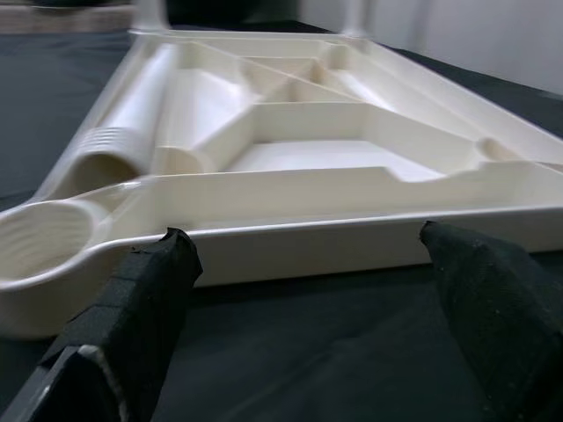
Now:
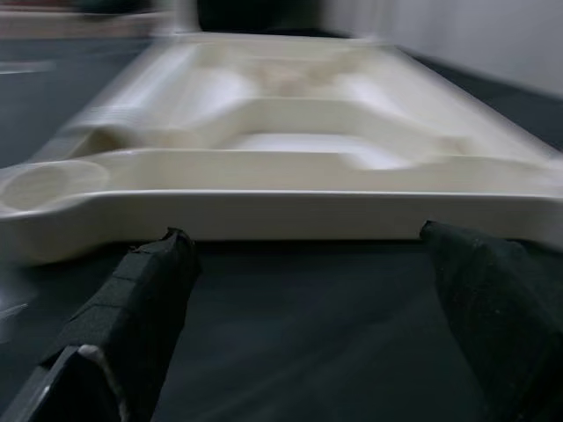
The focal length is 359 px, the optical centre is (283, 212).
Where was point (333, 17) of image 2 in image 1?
[303, 10]
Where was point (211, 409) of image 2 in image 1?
out of view
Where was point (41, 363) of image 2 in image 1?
on the gripper
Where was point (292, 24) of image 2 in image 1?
[265, 17]
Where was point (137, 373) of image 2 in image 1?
on the gripper
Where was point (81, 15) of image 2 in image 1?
[37, 8]
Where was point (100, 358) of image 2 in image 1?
on the gripper
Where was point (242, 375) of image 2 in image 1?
out of view
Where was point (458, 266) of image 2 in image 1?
on the gripper
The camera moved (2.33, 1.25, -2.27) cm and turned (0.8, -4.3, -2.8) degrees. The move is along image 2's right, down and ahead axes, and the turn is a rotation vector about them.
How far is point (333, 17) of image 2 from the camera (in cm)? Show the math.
In image 1: (303, 10)
Lens distortion: small
Without the rotation = (303, 10) rotated by (-0.8, 4.3, 2.8) degrees = (340, 17)
Shift in x = 340 − 333 = 7 px, too small to triangulate
Estimated depth ≈ 88.2 cm
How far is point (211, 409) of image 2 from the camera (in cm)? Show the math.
In image 1: out of view, so can't triangulate
Estimated depth ≈ 13.0 cm
